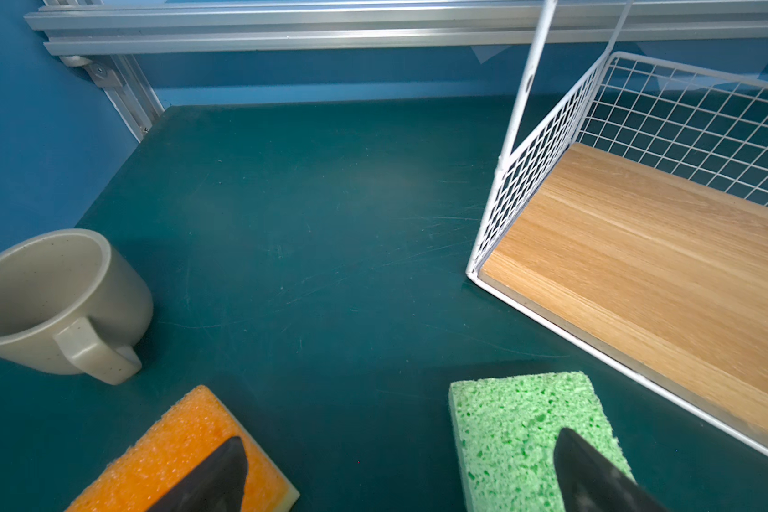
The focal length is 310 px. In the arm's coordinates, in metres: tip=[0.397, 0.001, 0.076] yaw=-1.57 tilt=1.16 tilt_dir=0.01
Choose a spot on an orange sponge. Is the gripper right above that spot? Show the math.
Orange sponge: at (198, 424)
Spot straight below the gripper: (395, 480)
Gap right in the picture: about -0.095 m
Gap up in the picture: about 0.019 m
Picture right, in the arm's axes = (cos(yaw), sin(yaw)) = (cos(-1.57), sin(-1.57)) = (0.001, -1.000)
Picture up, in the arm's axes = (-sin(yaw), cos(yaw)) = (1.000, 0.001)
Move = gap right * picture right + gap up * picture up = -0.095 * (0.001, -1.000) + 0.019 * (1.000, 0.001) = (0.019, 0.095) m
Target = tip + move = (0.397, 0.001) + (0.019, 0.095) = (0.416, 0.096) m
Length of the move = sqrt(0.019^2 + 0.095^2) = 0.097 m
Lined up (within 0.02 m)? 0.097 >= 0.02, so no
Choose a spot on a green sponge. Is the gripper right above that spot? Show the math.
Green sponge: at (511, 415)
Spot straight below the gripper: (395, 480)
Gap right in the picture: about 0.055 m
Gap up in the picture: about 0.021 m
Picture right, in the arm's axes = (cos(yaw), sin(yaw)) = (cos(-1.57), sin(-1.57)) = (0.001, -1.000)
Picture up, in the arm's axes = (-sin(yaw), cos(yaw)) = (1.000, 0.001)
Move = gap right * picture right + gap up * picture up = 0.055 * (0.001, -1.000) + 0.021 * (1.000, 0.001) = (0.021, -0.055) m
Target = tip + move = (0.397, 0.001) + (0.021, -0.055) = (0.418, -0.054) m
Length of the move = sqrt(0.021^2 + (-0.055)^2) = 0.059 m
Lined up (within 0.02 m)? 0.059 >= 0.02, so no
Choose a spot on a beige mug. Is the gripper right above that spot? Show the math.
Beige mug: at (59, 299)
Spot straight below the gripper: (395, 480)
Gap right in the picture: about -0.197 m
Gap up in the picture: about 0.081 m
Picture right, in the arm's axes = (cos(yaw), sin(yaw)) = (cos(-1.57), sin(-1.57)) = (0.001, -1.000)
Picture up, in the arm's axes = (-sin(yaw), cos(yaw)) = (1.000, 0.001)
Move = gap right * picture right + gap up * picture up = -0.197 * (0.001, -1.000) + 0.081 * (1.000, 0.001) = (0.081, 0.197) m
Target = tip + move = (0.397, 0.001) + (0.081, 0.197) = (0.478, 0.198) m
Length of the move = sqrt(0.081^2 + 0.197^2) = 0.213 m
Lined up (within 0.02 m)? 0.213 >= 0.02, so no
